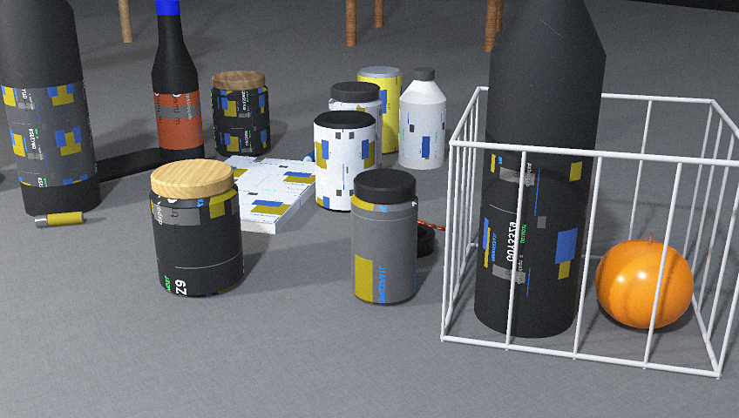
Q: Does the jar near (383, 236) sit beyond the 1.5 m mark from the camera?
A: no
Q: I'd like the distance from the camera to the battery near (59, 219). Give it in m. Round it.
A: 0.82
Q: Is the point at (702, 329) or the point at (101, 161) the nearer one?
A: point at (702, 329)
